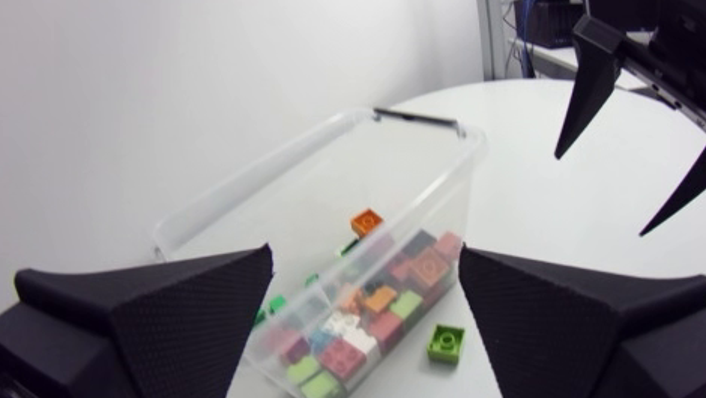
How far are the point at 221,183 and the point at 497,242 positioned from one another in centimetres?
33.9

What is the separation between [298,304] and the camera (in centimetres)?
18.0

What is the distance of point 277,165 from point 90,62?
1.161ft

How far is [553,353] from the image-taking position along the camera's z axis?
55 mm

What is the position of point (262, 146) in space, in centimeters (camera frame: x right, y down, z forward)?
(-18.2, -10.3, 65.8)

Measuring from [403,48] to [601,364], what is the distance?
3.277 ft

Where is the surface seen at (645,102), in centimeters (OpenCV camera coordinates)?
(76.2, -22.9, 61.8)

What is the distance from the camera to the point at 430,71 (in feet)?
3.441

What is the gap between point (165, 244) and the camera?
27.9cm

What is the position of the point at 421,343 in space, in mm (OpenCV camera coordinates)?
(69, 151, 328)

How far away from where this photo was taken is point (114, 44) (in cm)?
38.8

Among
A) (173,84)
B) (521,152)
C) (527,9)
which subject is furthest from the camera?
(527,9)

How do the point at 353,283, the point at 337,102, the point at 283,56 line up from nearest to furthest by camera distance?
the point at 353,283 < the point at 283,56 < the point at 337,102

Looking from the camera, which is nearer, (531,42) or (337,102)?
(337,102)

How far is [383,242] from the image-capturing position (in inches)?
8.47

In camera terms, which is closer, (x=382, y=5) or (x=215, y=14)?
(x=215, y=14)

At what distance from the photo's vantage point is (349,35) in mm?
750

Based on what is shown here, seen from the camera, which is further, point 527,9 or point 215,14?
point 527,9

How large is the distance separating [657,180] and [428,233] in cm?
46.4

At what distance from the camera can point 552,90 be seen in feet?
2.556

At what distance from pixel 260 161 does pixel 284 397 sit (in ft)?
0.806

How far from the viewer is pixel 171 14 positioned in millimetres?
441

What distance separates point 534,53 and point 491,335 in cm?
143.2
